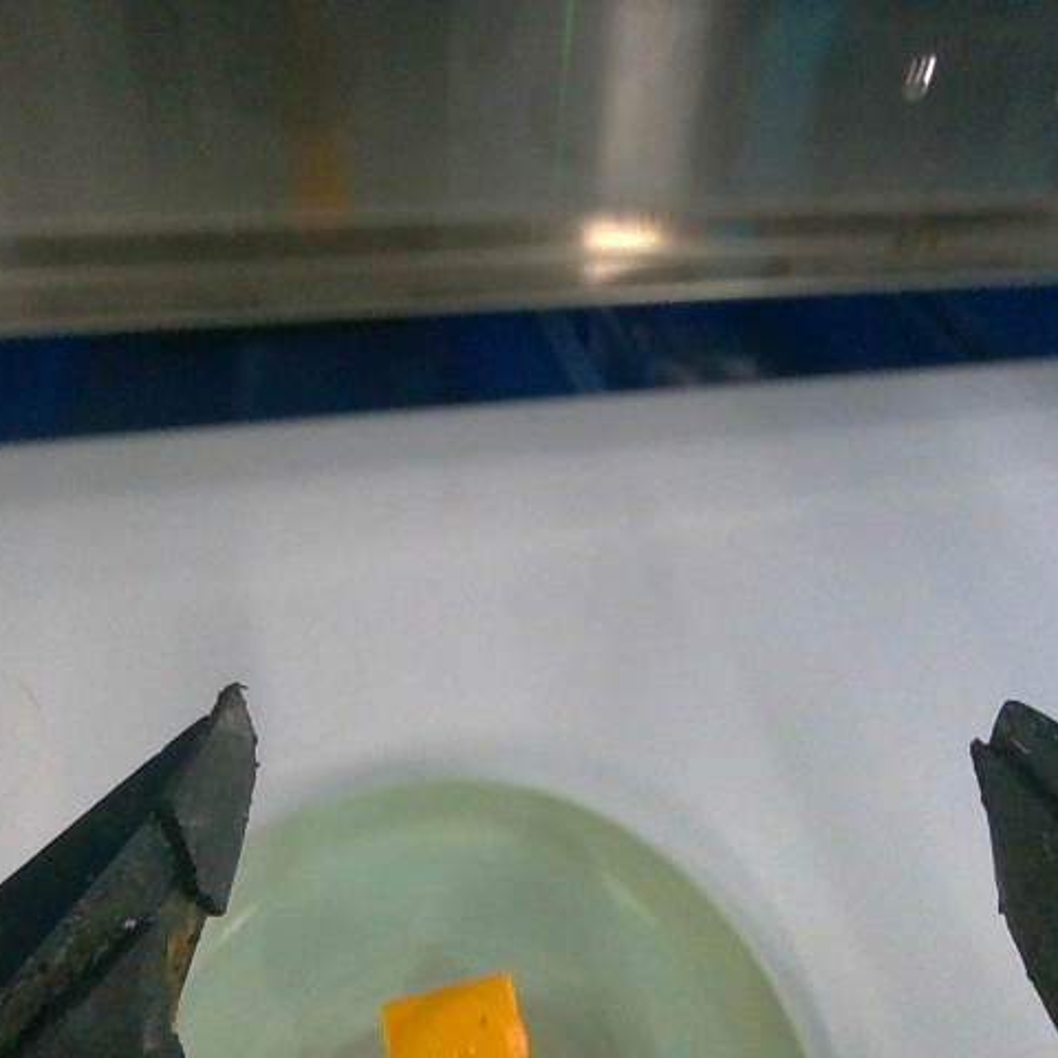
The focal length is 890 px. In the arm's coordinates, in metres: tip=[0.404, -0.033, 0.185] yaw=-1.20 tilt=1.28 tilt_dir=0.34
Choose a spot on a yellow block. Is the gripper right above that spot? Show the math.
Yellow block: pixel (455, 1021)
Spot straight below the gripper: (521, 1032)
Error right in the image: about -0.014 m
Error up in the image: about 0.001 m
Image right, in the arm's axes = (cos(yaw), sin(yaw)) = (cos(-1.20), sin(-1.20)) = (0.362, -0.932)
Image up, in the arm's axes = (-sin(yaw), cos(yaw)) = (0.932, 0.362)
Move = error right * image right + error up * image up = -0.014 * (0.362, -0.932) + 0.001 * (0.932, 0.362) = (-0.004, 0.013) m
Goal = tip + move = (0.404, -0.033) + (-0.004, 0.013) = (0.400, -0.020) m
Distance to move = sqrt((-0.004)^2 + 0.013^2) = 0.014 m
Lined up (within 0.02 m)? 0.014 < 0.02, so yes
